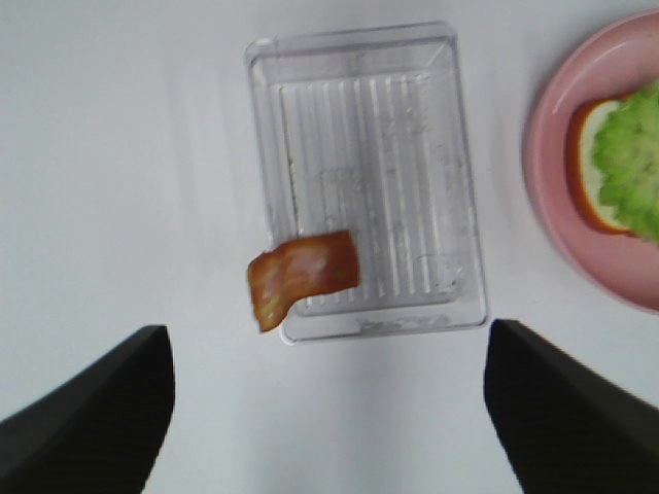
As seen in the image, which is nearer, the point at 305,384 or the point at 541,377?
the point at 541,377

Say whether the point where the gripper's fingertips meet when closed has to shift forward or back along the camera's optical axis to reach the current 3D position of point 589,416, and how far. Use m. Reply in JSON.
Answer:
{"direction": "back", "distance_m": 0.041}

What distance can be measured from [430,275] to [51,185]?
0.277 metres

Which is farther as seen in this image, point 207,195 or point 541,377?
point 207,195

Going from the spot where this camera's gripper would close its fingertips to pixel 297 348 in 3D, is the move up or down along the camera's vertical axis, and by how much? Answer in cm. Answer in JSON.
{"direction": "down", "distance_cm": 5.8}

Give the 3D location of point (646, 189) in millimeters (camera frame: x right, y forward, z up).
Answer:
(213, 344, 23)

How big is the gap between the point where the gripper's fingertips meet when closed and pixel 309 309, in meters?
0.249

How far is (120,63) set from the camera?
363 mm

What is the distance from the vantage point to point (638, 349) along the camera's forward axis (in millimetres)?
373

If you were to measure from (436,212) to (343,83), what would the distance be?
114mm

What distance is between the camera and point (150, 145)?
1.192 feet

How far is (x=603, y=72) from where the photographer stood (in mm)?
361

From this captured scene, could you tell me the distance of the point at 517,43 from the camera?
0.369 m

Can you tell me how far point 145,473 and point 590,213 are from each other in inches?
13.20

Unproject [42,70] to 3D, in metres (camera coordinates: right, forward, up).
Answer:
(-0.200, 0.361, 0.108)

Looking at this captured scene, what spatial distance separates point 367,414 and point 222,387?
0.106 metres

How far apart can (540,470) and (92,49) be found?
376mm

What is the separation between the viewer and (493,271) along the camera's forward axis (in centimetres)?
37.0

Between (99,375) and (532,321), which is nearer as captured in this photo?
(99,375)

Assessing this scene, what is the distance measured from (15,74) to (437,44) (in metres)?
0.299

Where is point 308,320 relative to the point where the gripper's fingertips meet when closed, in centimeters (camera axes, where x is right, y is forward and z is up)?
(-1.4, 24.7, -3.8)

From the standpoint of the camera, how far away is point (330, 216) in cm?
36.7

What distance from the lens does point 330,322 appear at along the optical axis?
0.368 meters

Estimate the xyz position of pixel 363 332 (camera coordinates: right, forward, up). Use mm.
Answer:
(26, 369, -79)

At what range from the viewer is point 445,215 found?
36.8 cm
